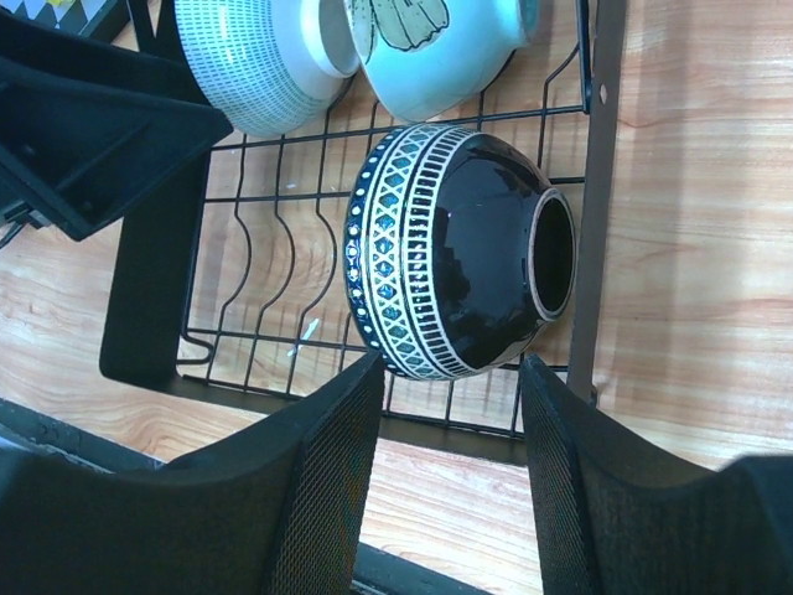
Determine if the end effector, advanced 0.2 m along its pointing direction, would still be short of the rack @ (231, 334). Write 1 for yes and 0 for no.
0

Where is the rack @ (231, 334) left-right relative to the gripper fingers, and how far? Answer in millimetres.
left 164 mm

